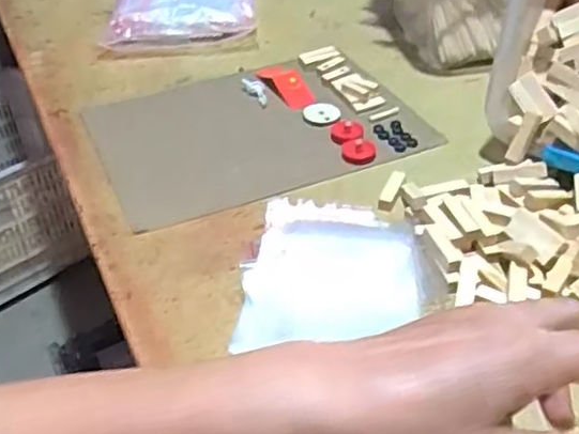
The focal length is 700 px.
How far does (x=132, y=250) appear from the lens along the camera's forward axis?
1.746ft

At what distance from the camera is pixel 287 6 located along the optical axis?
0.91 metres

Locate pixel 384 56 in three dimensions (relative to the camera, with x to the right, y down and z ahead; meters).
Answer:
(0.103, -0.176, 0.777)

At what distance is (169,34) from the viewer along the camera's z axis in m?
0.81

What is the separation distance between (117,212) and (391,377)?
13.64 inches

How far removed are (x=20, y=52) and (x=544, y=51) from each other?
57.6 centimetres

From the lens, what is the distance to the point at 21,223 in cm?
154.5

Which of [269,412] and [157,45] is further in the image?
[157,45]

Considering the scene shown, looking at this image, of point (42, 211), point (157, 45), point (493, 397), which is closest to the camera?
point (493, 397)

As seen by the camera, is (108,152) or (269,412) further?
(108,152)

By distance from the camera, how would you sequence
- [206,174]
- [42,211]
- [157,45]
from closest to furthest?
[206,174], [157,45], [42,211]

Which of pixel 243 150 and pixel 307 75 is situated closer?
pixel 243 150

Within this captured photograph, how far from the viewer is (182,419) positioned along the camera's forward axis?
0.28m

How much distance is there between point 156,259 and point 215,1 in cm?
43.3

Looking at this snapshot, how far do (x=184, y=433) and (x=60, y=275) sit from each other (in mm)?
1476

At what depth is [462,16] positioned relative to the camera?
74.0 centimetres

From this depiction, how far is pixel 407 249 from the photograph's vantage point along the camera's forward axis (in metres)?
0.50

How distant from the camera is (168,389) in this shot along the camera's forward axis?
0.939 feet

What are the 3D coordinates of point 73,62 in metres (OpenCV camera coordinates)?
(-0.250, -0.178, 0.804)

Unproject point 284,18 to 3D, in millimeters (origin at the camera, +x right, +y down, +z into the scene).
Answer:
(-7, -246, 878)

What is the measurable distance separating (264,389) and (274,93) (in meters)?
0.47

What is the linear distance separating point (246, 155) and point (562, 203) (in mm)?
274

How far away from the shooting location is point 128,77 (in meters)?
0.78
